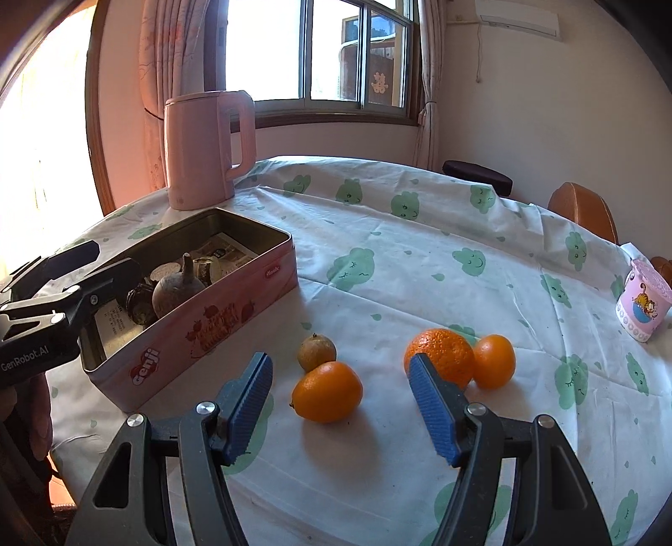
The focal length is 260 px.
| the smaller orange at x=494, y=361–the surface at x=276, y=432 distance (centimeters) | 14.0 |
| distance from camera to the small brown fruit at x=317, y=352 (centimeters) | 15.5 |
| depth reading for the smaller orange at x=494, y=361 (centimeters) | 13.7 |
| straight-line distance the small brown fruit at x=317, y=352 to the pink tin box at x=235, y=311 (centimeters) | 7.5 |
| camera range gap the surface at x=371, y=90 over the pink tin box at x=235, y=311 (centimeters) | 132.8 |
| true distance the surface at x=547, y=285 to the surface at x=224, y=417 (centimeters) | 34.9 |
| depth reading for the surface at x=529, y=432 (centimeters) | 5.9 |
| depth reading for the surface at x=224, y=417 (centimeters) | 6.8 |
